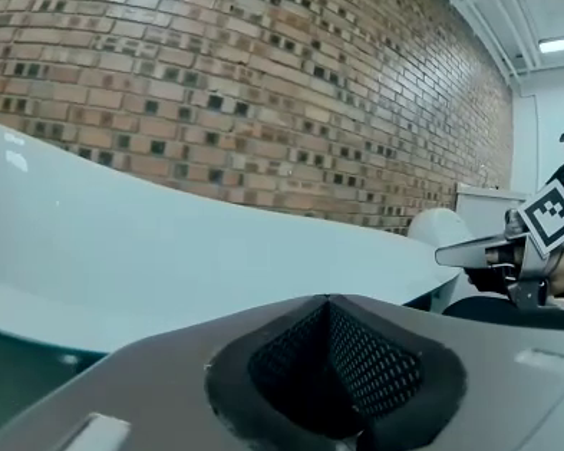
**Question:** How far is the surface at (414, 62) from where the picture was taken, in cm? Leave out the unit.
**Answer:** 86.7

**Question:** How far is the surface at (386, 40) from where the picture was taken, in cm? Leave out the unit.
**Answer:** 77.1

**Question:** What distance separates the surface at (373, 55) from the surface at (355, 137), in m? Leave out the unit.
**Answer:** 0.448

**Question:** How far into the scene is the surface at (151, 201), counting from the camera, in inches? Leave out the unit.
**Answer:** 23.9

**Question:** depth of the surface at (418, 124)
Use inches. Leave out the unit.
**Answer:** 38.7

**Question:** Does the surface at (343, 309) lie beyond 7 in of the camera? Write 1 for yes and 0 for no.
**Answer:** 0

